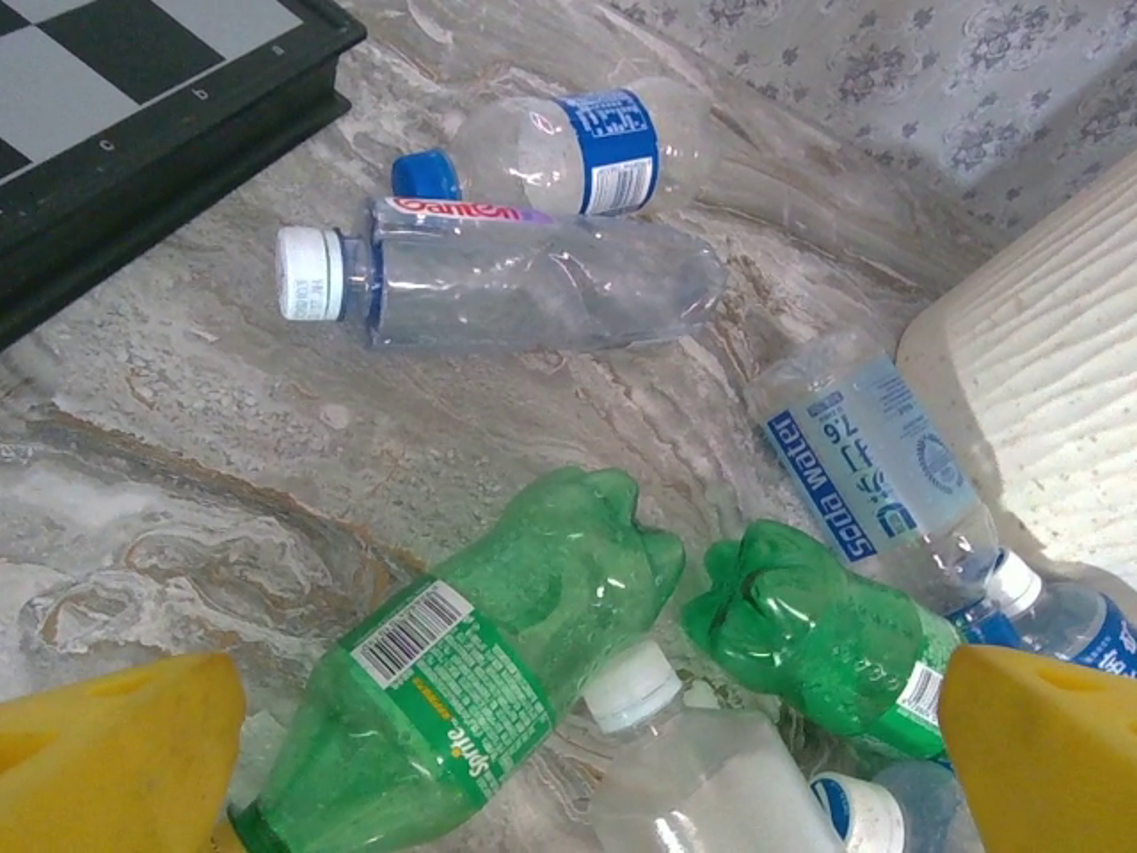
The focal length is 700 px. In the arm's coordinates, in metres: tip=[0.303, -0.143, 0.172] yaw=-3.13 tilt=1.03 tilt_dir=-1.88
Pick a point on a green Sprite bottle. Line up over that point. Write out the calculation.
Green Sprite bottle: pixel (480, 667)
Going straight down, the gripper lands at: (398, 744)
Offset right in the picture: about 0.017 m
Offset up in the picture: about 0.019 m
Picture right, in the arm's axes = (cos(yaw), sin(yaw)) = (cos(-3.13), sin(-3.13)) = (-1.000, -0.012)
Picture up, in the arm's axes = (-sin(yaw), cos(yaw)) = (0.012, -1.000)
Move = offset right * picture right + offset up * picture up = 0.017 * (-1.000, -0.012) + 0.019 * (0.012, -1.000) = (-0.017, -0.019) m
Target = tip + move = (0.303, -0.143) + (-0.017, -0.019) = (0.286, -0.162) m
Distance to move = sqrt((-0.017)^2 + (-0.019)^2) = 0.025 m
Lined up before moving (within 0.02 m)? 0.025 >= 0.02, so no
